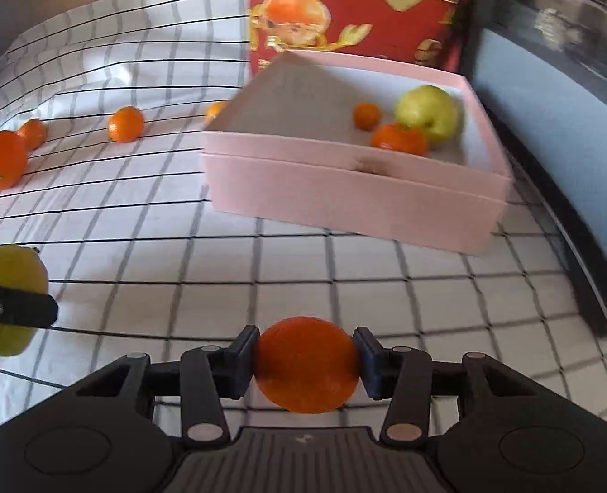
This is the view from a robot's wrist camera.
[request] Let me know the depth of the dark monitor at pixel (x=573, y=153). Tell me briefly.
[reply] 193 mm, roughly.
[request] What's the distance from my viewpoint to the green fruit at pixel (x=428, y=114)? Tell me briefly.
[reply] Roughly 275 mm.
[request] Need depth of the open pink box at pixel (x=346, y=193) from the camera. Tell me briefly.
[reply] 208 mm from the camera.
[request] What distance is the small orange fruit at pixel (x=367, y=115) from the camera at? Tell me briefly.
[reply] Somewhere near 313 mm.
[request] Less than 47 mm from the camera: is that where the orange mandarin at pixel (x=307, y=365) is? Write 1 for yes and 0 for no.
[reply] 0
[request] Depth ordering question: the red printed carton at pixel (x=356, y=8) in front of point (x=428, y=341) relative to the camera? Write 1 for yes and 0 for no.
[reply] 0
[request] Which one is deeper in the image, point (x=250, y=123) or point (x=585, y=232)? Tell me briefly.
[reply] That would be point (x=250, y=123).
